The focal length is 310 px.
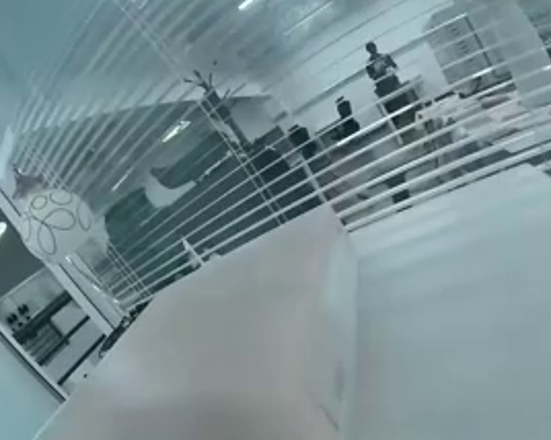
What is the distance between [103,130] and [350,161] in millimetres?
439

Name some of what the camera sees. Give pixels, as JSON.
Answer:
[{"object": "table", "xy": [525, 311]}, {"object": "board", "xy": [225, 364]}]

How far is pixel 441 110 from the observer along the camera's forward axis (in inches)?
16.26

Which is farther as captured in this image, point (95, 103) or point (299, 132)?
point (95, 103)

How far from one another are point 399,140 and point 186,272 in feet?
1.412

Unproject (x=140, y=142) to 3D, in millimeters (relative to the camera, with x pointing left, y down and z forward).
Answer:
(233, -149, 542)

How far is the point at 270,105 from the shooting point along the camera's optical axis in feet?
1.552

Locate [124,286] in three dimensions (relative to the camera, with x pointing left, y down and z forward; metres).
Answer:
(0.350, 0.143, 0.657)

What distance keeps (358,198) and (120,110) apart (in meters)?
0.430

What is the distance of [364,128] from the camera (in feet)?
1.458

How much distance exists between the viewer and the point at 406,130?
1.413 ft

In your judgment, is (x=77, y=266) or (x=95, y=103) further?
(x=77, y=266)

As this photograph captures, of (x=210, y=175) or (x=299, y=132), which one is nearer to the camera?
(x=299, y=132)

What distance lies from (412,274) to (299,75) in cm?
30.7

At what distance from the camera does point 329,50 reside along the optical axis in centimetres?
42.8

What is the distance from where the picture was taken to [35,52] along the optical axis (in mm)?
512

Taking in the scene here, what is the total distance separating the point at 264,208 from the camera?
52.5 cm

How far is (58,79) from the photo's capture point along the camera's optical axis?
529mm
